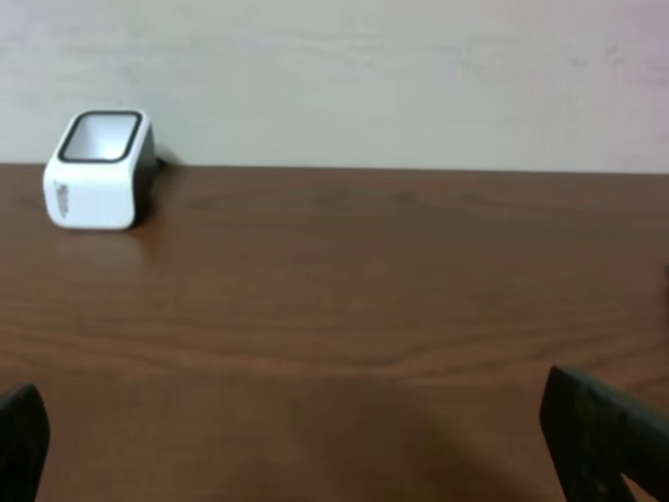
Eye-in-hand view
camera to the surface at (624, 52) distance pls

0.546 metres.

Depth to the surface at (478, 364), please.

0.343 metres.

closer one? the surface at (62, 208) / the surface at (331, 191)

The surface at (62, 208).

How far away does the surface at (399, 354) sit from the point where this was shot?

0.346 metres.

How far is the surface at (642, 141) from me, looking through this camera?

0.604 metres.

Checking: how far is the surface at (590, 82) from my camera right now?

0.562 metres.

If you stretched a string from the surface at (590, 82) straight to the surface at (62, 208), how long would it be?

0.567 metres.

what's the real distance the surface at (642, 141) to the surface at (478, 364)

0.420 metres.

